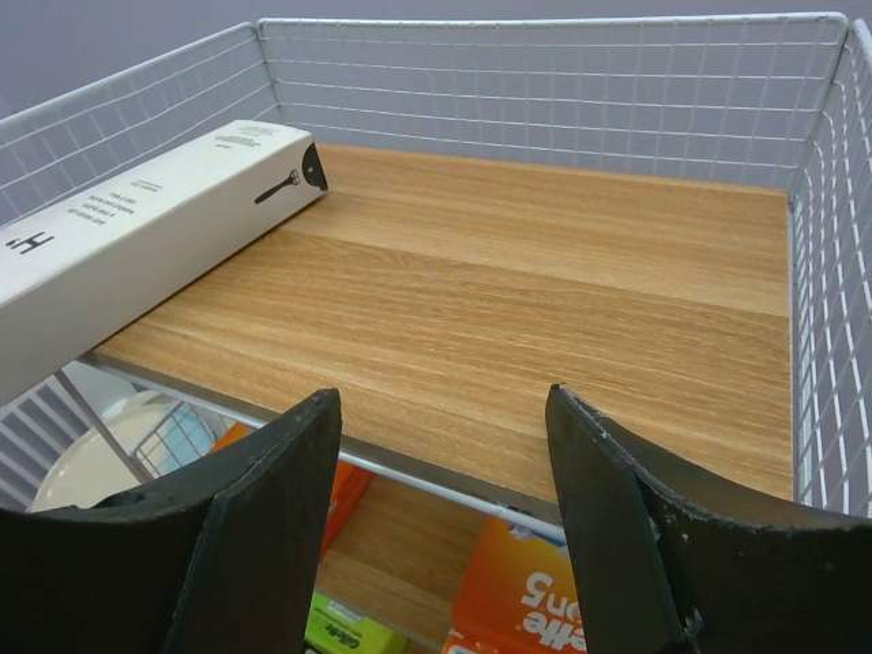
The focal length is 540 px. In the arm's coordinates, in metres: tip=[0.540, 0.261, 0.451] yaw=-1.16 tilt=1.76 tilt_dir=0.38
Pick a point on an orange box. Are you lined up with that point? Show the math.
Orange box: at (515, 605)
Going straight down, the gripper lands at: (447, 431)
Gap right in the picture ~ 0.016 m
Gap up in the picture ~ 0.010 m (measured in the arm's xy plane; from this camera angle, the point appears below the landing spot)
Picture right, in the arm's axes = (cos(yaw), sin(yaw)) = (cos(-1.16), sin(-1.16)) = (0.399, -0.917)
Picture up, in the arm's axes = (-sin(yaw), cos(yaw)) = (0.917, 0.399)
Move = gap right * picture right + gap up * picture up = 0.016 * (0.399, -0.917) + 0.010 * (0.917, 0.399) = (0.016, -0.011) m
New position = tip + move = (0.540, 0.261) + (0.016, -0.011) = (0.556, 0.250) m
Distance to move = sqrt(0.016**2 + (-0.011)**2) = 0.019 m
Lined up (within 0.02 m)? 0.019 < 0.02, so yes
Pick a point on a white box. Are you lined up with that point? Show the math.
White box: at (89, 262)
Going straight down, the gripper lands at: (447, 431)
Gap right in the picture ~ -0.124 m
Gap up in the picture ~ 0.059 m
Picture right, in the arm's axes = (cos(yaw), sin(yaw)) = (cos(-1.16), sin(-1.16)) = (0.399, -0.917)
Picture up, in the arm's axes = (-sin(yaw), cos(yaw)) = (0.917, 0.399)
Move = gap right * picture right + gap up * picture up = -0.124 * (0.399, -0.917) + 0.059 * (0.917, 0.399) = (0.005, 0.137) m
New position = tip + move = (0.540, 0.261) + (0.005, 0.137) = (0.545, 0.398) m
Distance to move = sqrt(0.005**2 + 0.137**2) = 0.137 m
Lined up (within 0.02 m)? 0.137 >= 0.02, so no
